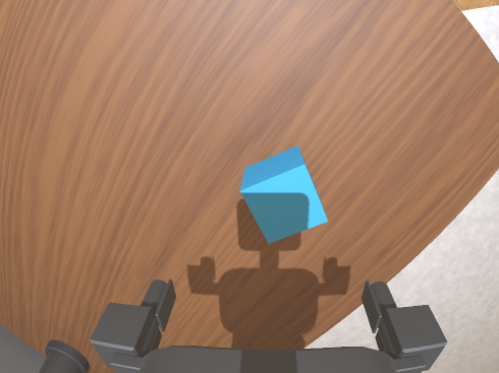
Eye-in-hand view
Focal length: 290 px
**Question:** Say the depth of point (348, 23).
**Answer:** 17.6 cm

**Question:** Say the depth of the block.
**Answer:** 19.6 cm

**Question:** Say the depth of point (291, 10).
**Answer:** 17.3 cm

